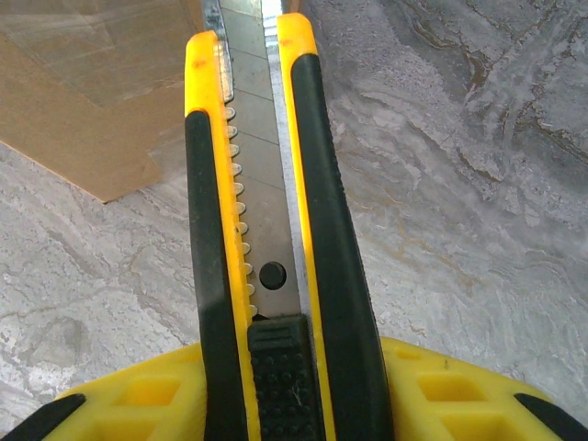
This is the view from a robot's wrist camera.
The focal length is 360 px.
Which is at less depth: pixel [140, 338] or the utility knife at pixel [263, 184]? The utility knife at pixel [263, 184] is nearer.
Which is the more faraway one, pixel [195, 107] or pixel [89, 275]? I think pixel [89, 275].
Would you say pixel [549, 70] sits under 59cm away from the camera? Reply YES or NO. YES
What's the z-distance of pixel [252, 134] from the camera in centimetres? It's 7.7cm away.
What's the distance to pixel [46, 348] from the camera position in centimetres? That's 21.5cm.
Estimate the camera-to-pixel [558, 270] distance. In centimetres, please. Somewhere near 25.1cm.
